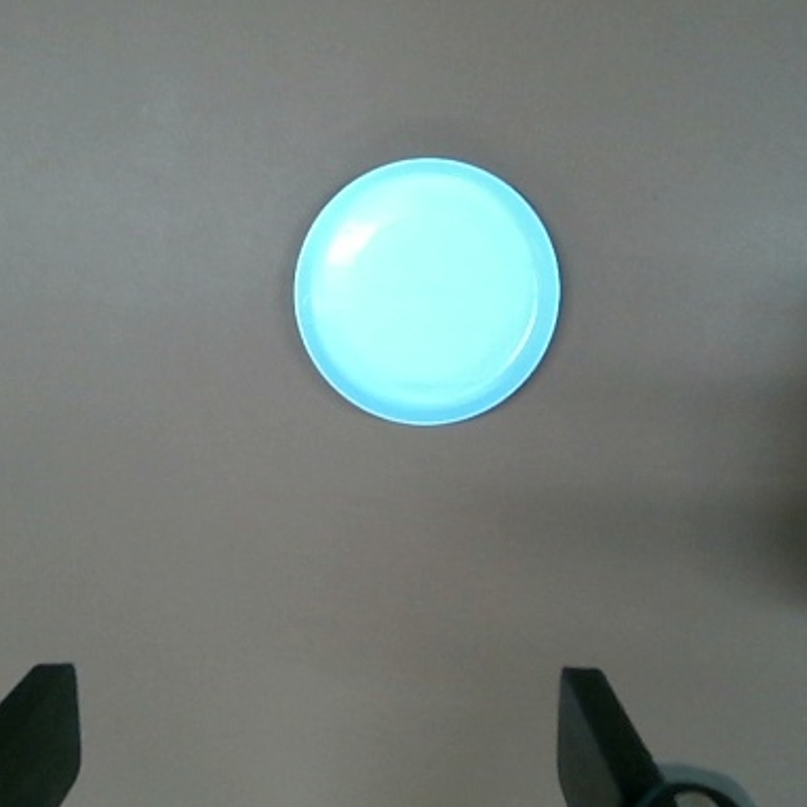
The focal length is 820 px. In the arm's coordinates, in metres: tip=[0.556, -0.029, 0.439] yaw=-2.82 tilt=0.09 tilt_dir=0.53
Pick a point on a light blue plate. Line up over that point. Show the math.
Light blue plate: pixel (426, 268)
Where the gripper would land: (407, 425)
Offset right in the picture ≈ 0.016 m
Offset up in the picture ≈ 0.114 m
Picture right, in the arm's axes = (cos(yaw), sin(yaw)) = (cos(-2.82), sin(-2.82)) = (-0.949, -0.316)
Picture up, in the arm's axes = (-sin(yaw), cos(yaw)) = (0.316, -0.949)
Move = offset right × picture right + offset up × picture up = 0.016 × (-0.949, -0.316) + 0.114 × (0.316, -0.949) = (0.021, -0.113) m
Goal = tip + move = (0.556, -0.029) + (0.021, -0.113) = (0.577, -0.142) m
Distance to move = √(0.021² + (-0.113)²) = 0.115 m
Lined up before the move (within 0.02 m)? 0.115 ≥ 0.02, so no
